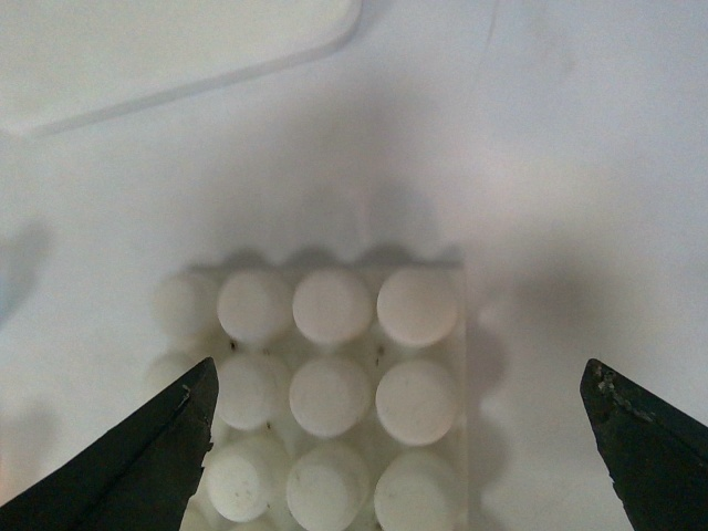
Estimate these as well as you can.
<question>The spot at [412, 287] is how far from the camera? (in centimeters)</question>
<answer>14.0 cm</answer>
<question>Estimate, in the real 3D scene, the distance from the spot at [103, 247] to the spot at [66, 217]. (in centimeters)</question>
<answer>2.9 cm</answer>
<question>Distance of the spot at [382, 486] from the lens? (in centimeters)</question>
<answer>13.0 cm</answer>
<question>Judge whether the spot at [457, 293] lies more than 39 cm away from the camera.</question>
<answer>no</answer>
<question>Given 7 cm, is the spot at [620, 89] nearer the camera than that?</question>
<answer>no</answer>
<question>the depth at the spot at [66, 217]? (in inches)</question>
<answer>8.6 in</answer>
